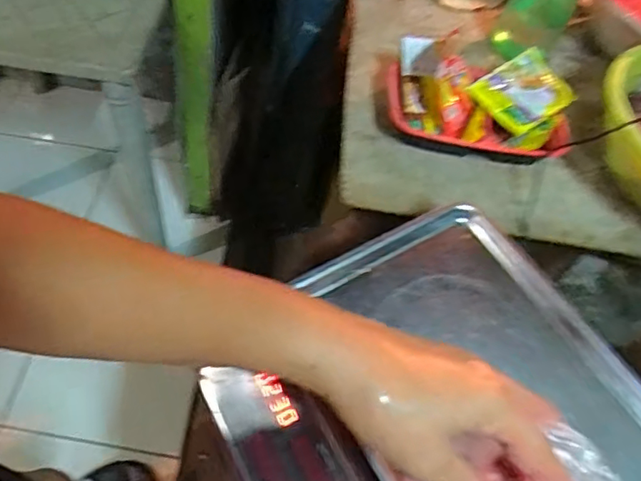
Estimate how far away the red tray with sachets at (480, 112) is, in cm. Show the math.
Opposite edges: (386, 78), (574, 98)
True size ≈ 24.4 cm
Size in pixels = sqrt((574 - 386)^2 + (98 - 78)^2) = 189 px
Focal length ≈ 550 px
Depth = focal length * true size / size in pixels = 550 * 24.4 / 189 = 71.0 cm
